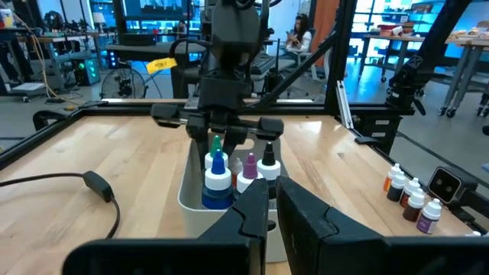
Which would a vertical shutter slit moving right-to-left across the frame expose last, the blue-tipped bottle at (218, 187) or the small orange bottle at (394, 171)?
The blue-tipped bottle

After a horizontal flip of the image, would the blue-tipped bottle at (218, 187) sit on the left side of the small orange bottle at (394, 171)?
No

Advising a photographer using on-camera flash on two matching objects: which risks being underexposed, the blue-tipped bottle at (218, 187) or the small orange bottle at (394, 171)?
The small orange bottle

